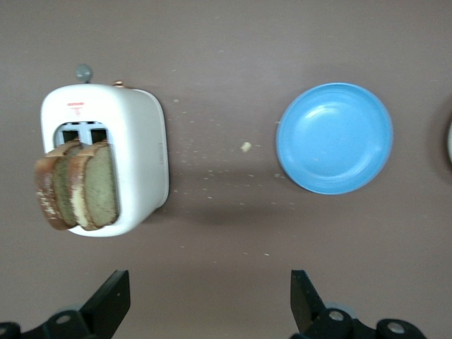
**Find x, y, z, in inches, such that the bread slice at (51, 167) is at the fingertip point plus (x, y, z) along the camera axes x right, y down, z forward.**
(-7.9, -2.7, 6.2)

